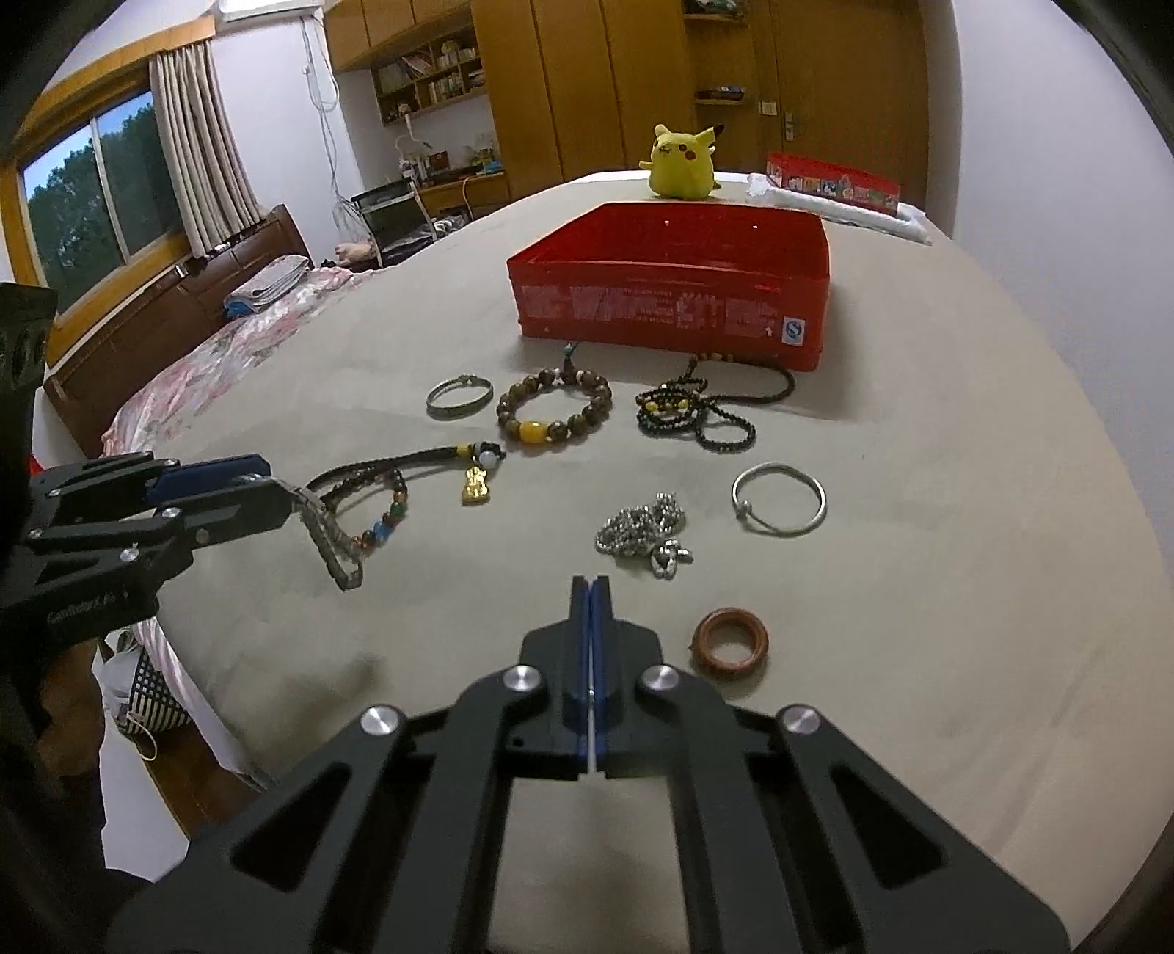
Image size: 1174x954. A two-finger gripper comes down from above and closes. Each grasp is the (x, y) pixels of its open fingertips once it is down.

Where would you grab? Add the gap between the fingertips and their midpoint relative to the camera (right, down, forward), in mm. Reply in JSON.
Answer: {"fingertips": [[489, 408], [613, 420]], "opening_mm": 83, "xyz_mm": [-25, -41, 272]}

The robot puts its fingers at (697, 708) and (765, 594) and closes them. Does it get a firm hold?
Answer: Yes

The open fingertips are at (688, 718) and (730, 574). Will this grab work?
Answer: Yes

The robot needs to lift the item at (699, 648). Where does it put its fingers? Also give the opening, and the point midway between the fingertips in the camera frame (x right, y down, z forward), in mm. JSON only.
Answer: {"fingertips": [[667, 626], [791, 664]], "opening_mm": 52, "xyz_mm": [54, 63, 159]}

